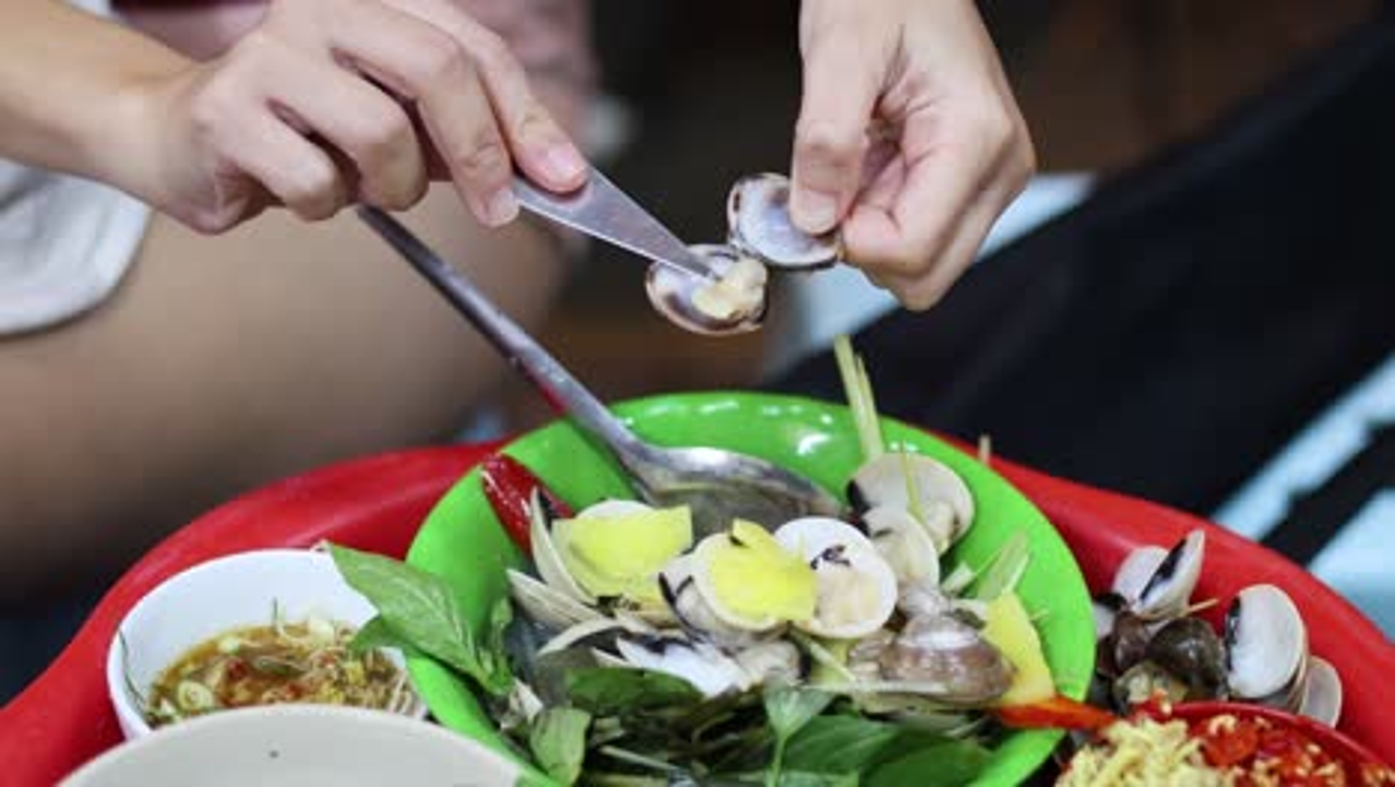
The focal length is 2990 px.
distance from camera to the metal spoon @ (639, 457): 101.9 centimeters
the metal spoon @ (639, 457) → the cooked clam on spoon @ (740, 263) length: 9.3 centimeters
the clam @ (684, 663) depth: 91.0 centimeters
farther target (the red chili pepper @ (1056, 716), the surface at (201, 400)): the surface at (201, 400)
sensor-to-cooked clam on spoon @ (740, 263) distance: 96.1 centimeters
the small sauce bowl @ (222, 615) depth from viewpoint: 99.6 centimeters
the surface at (377, 177) depth estimate: 95.8 centimeters
depth to the surface at (719, 642): 92.3 centimeters
